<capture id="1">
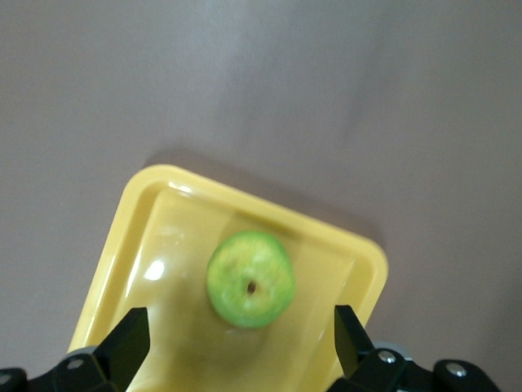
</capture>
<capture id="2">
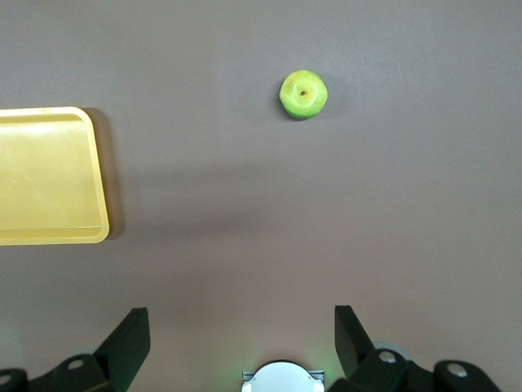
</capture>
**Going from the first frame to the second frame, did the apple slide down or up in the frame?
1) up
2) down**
1) up

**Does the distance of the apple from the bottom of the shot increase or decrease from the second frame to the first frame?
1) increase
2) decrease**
2) decrease

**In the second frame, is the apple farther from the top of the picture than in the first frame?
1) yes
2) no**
2) no

